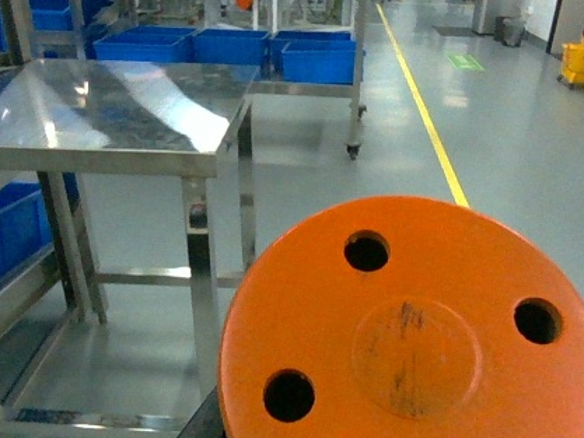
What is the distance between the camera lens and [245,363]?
66mm

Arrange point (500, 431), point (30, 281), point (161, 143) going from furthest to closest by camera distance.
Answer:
1. point (30, 281)
2. point (161, 143)
3. point (500, 431)

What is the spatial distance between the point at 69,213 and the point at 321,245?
1549 mm

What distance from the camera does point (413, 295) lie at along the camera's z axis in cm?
6.6

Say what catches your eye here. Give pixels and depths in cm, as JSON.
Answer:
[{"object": "orange cap", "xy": [415, 379], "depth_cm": 6.4}]

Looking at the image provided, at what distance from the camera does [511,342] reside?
0.212 feet

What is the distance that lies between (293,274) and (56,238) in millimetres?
1604

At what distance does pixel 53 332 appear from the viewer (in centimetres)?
153.9

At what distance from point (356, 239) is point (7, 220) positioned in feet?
5.159

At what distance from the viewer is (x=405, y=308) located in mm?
65

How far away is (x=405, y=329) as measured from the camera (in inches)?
2.55

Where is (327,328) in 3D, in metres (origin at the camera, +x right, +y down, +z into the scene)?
(0.004, 0.013, 0.066)

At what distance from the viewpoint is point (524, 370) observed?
64 mm

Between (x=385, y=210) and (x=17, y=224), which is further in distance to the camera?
(x=17, y=224)

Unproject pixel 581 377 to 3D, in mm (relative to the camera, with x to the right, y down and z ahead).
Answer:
(34, 18, 63)

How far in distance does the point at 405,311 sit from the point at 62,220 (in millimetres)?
1557

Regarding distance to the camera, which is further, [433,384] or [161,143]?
[161,143]

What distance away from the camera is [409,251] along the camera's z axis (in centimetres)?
6.8
